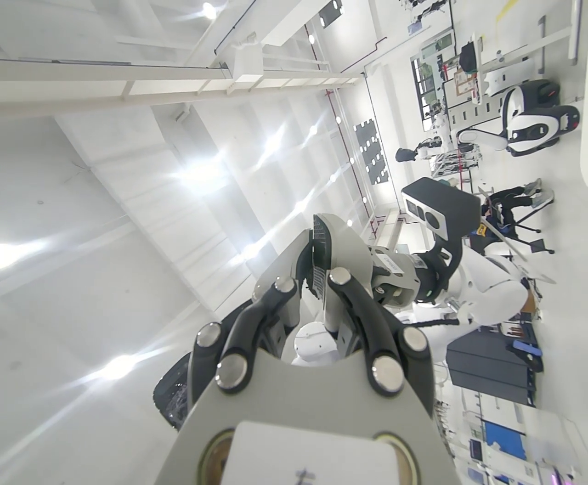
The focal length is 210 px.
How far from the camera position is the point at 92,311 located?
10.866 ft

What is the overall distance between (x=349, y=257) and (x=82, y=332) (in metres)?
5.029

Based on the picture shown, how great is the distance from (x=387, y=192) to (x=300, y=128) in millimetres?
4382

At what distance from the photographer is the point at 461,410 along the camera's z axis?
17.499 ft

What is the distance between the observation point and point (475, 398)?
5.125 meters

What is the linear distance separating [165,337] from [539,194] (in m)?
6.442

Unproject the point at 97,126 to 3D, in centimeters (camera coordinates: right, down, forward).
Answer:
(-366.0, -171.6, 349.8)

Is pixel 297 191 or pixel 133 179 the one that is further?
pixel 297 191

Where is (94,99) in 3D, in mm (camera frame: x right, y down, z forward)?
(-3608, -2117, 3390)

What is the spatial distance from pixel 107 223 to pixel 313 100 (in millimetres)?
7390

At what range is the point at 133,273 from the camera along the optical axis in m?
3.779

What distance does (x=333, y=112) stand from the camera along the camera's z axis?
8.521 m

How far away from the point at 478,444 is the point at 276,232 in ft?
24.188

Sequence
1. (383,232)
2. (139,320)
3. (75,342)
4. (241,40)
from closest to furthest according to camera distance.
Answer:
(75,342) < (139,320) < (241,40) < (383,232)

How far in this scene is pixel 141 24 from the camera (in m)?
3.885

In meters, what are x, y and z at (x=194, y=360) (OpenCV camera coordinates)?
(-0.035, 0.040, 0.061)

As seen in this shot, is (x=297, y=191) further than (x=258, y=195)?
Yes

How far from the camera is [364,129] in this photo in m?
8.037

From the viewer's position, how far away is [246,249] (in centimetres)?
551.6

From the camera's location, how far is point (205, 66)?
489.5cm

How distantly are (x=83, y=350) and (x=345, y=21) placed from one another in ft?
31.809

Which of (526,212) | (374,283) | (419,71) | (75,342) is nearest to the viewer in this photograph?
(374,283)

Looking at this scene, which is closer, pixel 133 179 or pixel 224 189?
pixel 133 179
